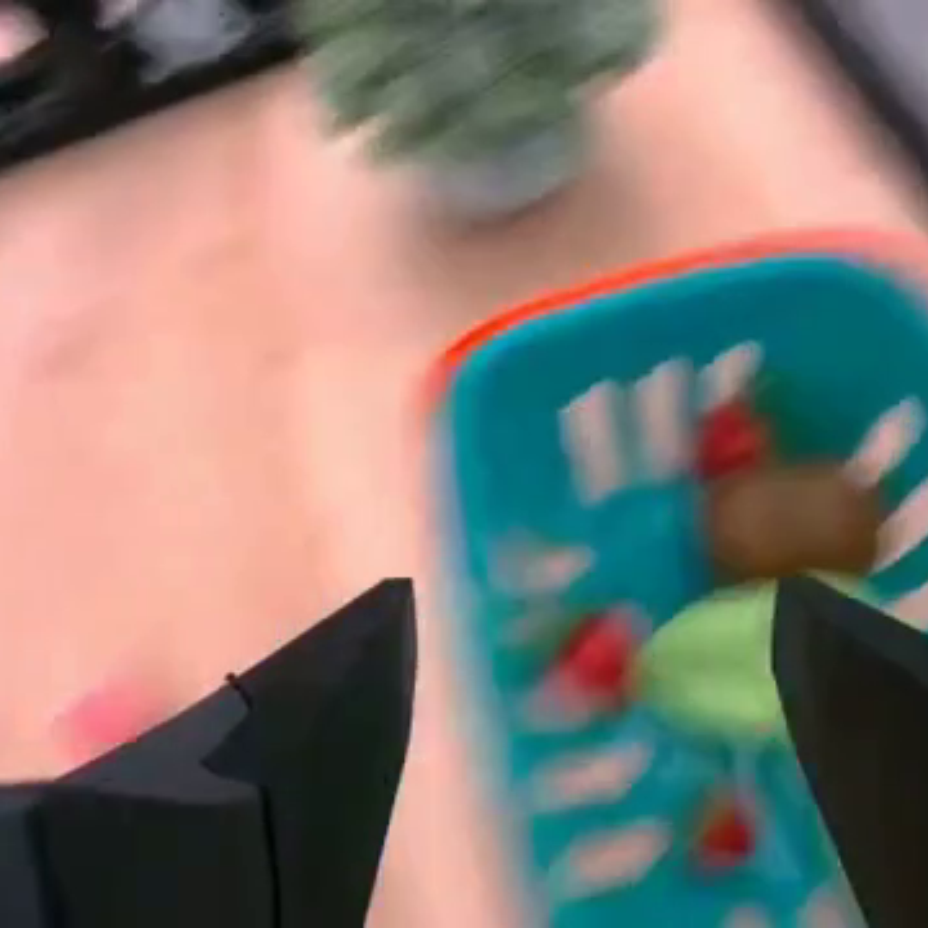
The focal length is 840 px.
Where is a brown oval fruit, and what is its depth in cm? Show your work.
Pixel: (792, 519)
Edge pixels: (704, 525), (879, 516)
Size in pixels = sqrt((879 - 704)**2 + (525 - 516)**2) = 175 px
True size ~ 5.4 cm
Distance from the camera = focal length * true size / size in pixels = 840 * 5.4 / 175 = 25.9 cm
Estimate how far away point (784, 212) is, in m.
0.37
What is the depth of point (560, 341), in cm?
27.3
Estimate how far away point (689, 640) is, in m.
0.27
